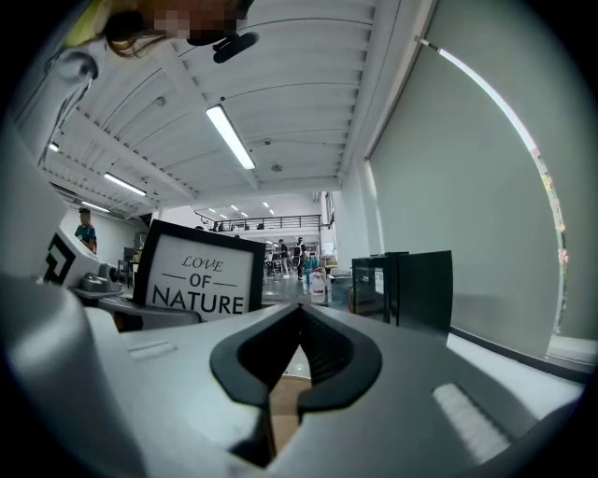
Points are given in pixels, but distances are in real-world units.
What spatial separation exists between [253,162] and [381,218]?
2.080 meters

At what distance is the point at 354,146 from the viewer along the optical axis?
1889 millimetres

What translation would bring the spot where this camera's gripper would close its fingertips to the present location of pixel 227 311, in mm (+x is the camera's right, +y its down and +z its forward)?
(-85, 42, 44)

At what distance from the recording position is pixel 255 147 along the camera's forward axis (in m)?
2.048

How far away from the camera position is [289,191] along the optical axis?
10.328ft

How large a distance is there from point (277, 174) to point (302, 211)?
2.035 metres

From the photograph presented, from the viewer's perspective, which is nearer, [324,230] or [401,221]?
[401,221]

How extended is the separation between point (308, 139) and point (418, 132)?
1.570 m

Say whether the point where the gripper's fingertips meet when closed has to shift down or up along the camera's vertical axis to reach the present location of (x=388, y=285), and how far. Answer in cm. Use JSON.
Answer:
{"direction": "down", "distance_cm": 13.5}

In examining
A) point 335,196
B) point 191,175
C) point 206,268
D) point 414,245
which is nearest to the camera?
point 206,268

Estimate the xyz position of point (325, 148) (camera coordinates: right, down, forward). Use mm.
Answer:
(406, -1475, 2188)

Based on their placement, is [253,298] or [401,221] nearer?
[253,298]

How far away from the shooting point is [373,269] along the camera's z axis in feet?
1.881

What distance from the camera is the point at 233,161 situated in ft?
7.772

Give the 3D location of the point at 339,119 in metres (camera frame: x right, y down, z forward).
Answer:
(0.520, -1.602, 1.595)

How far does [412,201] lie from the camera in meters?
1.104

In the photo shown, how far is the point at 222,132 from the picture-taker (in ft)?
4.357

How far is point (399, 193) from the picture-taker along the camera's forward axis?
1299mm

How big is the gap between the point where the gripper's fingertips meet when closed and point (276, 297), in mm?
3143

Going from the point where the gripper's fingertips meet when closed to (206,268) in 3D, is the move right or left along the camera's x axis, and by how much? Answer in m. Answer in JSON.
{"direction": "left", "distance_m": 0.108}

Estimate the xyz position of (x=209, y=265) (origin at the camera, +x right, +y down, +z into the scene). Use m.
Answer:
(-0.112, 0.038, 0.152)

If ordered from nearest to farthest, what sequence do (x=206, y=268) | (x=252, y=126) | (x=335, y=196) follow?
(x=206, y=268) < (x=252, y=126) < (x=335, y=196)

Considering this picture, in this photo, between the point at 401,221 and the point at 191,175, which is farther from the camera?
the point at 191,175

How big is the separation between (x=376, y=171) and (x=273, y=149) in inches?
65.94

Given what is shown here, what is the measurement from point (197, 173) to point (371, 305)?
3.636 m

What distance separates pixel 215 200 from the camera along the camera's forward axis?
328.4 cm

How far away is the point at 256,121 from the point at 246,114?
0.579ft
